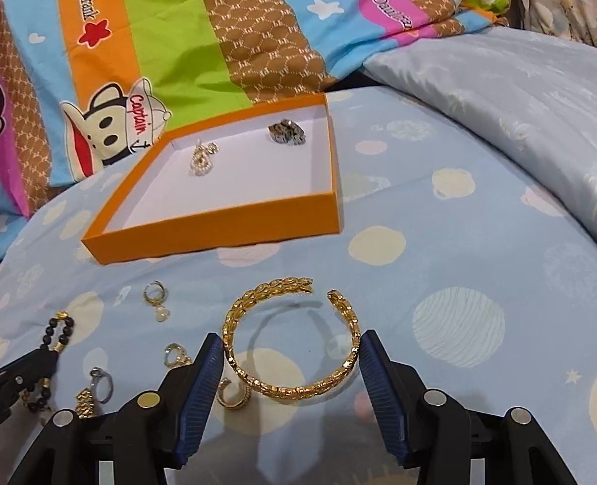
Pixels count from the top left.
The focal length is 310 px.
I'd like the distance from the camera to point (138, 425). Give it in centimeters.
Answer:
5.9 centimeters
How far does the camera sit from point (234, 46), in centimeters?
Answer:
44.0 centimeters
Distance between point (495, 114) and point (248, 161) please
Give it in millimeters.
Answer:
244 millimeters
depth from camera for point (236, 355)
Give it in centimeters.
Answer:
14.9 centimeters
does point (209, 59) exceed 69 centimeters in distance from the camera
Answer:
nope
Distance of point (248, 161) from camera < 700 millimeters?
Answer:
yep
